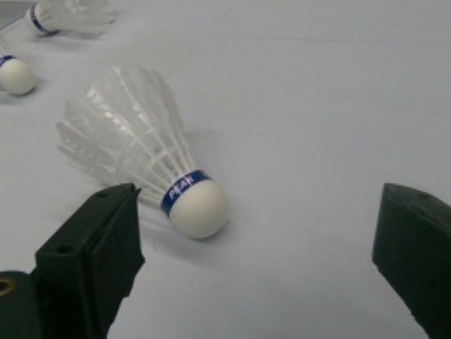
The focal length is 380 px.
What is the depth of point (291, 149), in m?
0.199
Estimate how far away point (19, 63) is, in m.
0.279
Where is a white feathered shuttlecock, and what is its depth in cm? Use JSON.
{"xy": [68, 11], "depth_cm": 33.5}
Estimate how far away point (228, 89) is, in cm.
24.8
